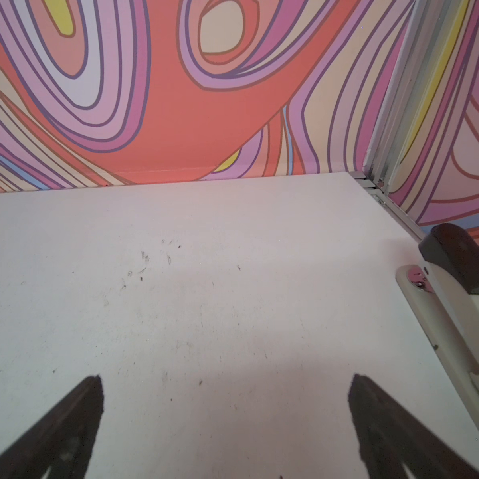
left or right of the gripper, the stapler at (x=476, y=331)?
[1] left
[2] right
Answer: 2
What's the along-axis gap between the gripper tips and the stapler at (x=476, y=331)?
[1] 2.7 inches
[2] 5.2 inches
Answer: 1
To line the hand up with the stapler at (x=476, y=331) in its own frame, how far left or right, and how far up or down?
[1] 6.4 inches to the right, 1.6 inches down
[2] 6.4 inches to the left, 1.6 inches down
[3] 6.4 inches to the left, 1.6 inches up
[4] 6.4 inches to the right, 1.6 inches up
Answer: 1
